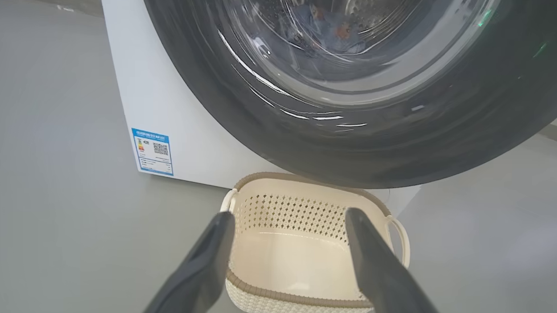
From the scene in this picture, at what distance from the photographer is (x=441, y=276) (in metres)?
0.52

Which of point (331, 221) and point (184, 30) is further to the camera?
point (331, 221)

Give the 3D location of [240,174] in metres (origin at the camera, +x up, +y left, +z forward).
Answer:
(-0.036, 0.072, 0.541)

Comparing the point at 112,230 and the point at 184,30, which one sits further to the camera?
the point at 112,230

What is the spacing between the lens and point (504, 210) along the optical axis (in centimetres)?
70.7

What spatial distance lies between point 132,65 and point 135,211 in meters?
0.26

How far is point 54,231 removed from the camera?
460mm

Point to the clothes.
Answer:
(334, 25)

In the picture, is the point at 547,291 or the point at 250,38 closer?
the point at 250,38

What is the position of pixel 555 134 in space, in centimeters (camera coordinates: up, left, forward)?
(10.0, -121.8, 110.4)

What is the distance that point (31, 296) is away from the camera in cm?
38.6

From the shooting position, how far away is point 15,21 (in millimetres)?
904

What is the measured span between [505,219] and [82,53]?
4.211 feet

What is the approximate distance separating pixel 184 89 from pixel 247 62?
0.11 m

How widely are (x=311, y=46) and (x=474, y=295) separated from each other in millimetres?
560

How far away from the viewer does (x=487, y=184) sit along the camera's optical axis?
779 millimetres

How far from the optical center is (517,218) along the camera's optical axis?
2.280ft

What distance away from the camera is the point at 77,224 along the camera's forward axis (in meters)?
0.48
